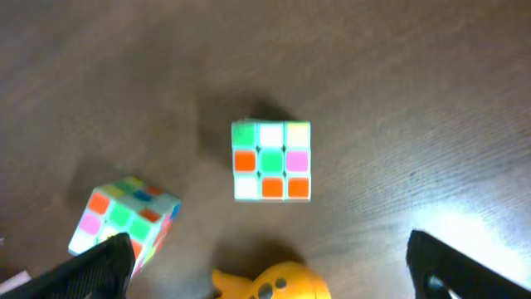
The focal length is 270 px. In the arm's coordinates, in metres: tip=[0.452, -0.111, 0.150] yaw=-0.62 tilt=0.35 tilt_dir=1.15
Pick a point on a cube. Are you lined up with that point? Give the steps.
Cube: at (271, 153)
Going straight down, the gripper lands at: (274, 184)
Gap right in the picture: about -0.001 m
Gap up in the picture: about 0.022 m
Picture right, in the arm's axes = (cos(yaw), sin(yaw)) = (cos(-0.62), sin(-0.62)) = (0.814, -0.581)
Picture up, in the arm's axes = (-sin(yaw), cos(yaw)) = (0.581, 0.814)
Move = gap right * picture right + gap up * picture up = -0.001 * (0.814, -0.581) + 0.022 * (0.581, 0.814) = (0.012, 0.018) m
New position = tip + move = (0.452, -0.111) + (0.012, 0.018) = (0.464, -0.093) m
Distance to move = sqrt(0.012^2 + 0.018^2) = 0.022 m
Lined up (within 0.02 m)? 0.022 >= 0.02, so no
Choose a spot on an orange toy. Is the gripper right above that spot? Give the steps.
Orange toy: at (288, 281)
Going straight down, the gripper lands at: (274, 184)
Gap right in the picture: about 0.012 m
Gap up in the picture: about -0.079 m
Picture right, in the arm's axes = (cos(yaw), sin(yaw)) = (cos(-0.62), sin(-0.62)) = (0.814, -0.581)
Picture up, in the arm's axes = (-sin(yaw), cos(yaw)) = (0.581, 0.814)
Move = gap right * picture right + gap up * picture up = 0.012 * (0.814, -0.581) + (-0.079) * (0.581, 0.814) = (-0.036, -0.071) m
New position = tip + move = (0.452, -0.111) + (-0.036, -0.071) = (0.416, -0.182) m
Distance to move = sqrt((-0.036)^2 + (-0.071)^2) = 0.080 m
Lined up (within 0.02 m)? 0.080 >= 0.02, so no
